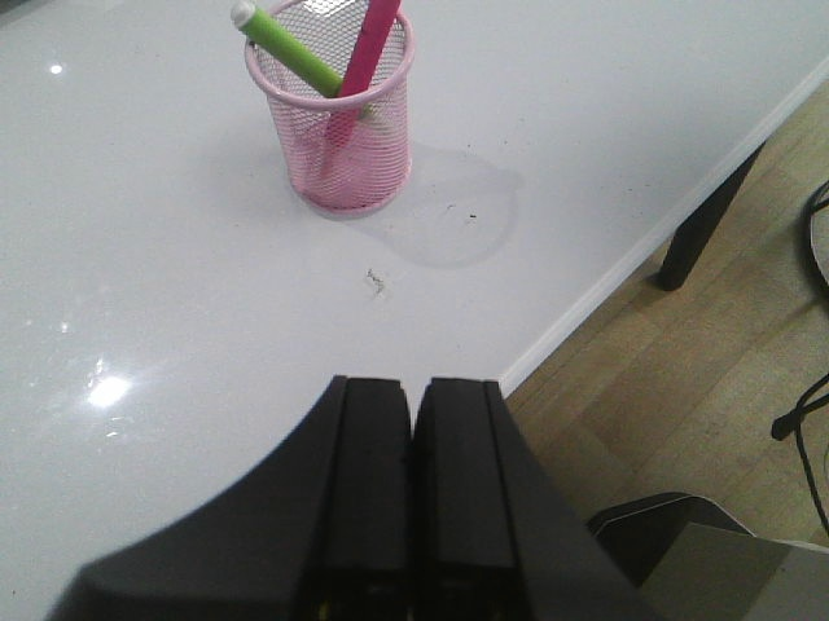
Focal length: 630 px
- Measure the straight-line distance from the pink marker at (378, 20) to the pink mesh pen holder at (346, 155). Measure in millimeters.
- About 72 millimeters.
